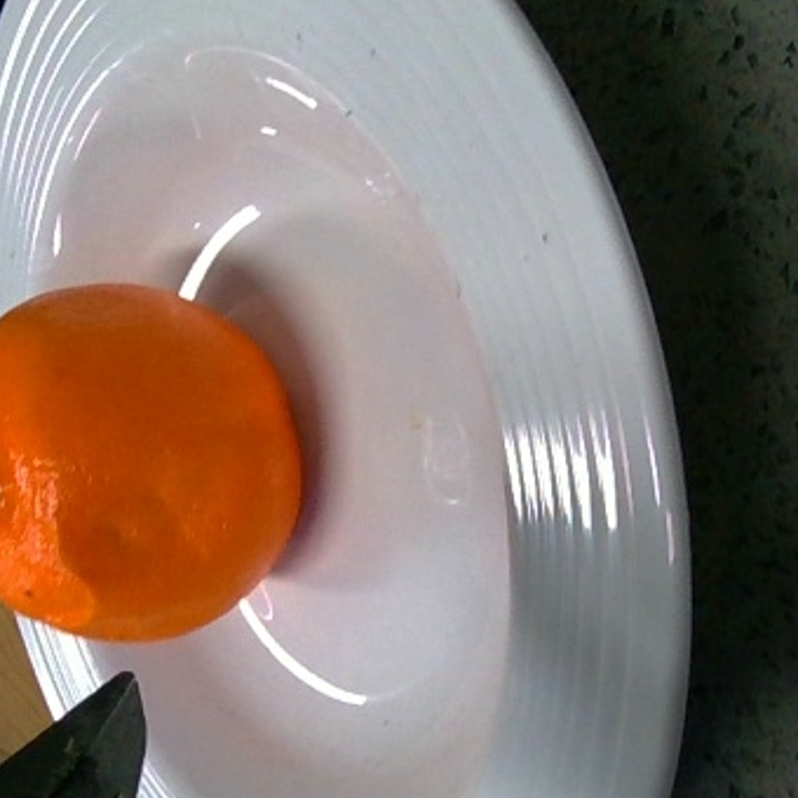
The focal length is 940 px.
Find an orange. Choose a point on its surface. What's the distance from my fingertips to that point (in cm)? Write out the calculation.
Where the fingertips would meet: at (503, 698), depth ≈ 10.0 cm
Orange: at (118, 428), depth ≈ 16.3 cm
Ahead = object depth - fingertip depth = 16.3 - 10.0 = 6.3 cm
Right of the fingertips ≈ -6.2 cm
Down from the fingertips ≈ -3.3 cm
Distance = √(ahead² + right² + down²) = √(6.3² + (-6.2)² + (-3.3)²) = 9.4 cm
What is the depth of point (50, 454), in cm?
16.1
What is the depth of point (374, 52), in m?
0.123
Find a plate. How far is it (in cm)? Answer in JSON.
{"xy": [296, 118], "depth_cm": 16.1}
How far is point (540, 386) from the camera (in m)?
0.114
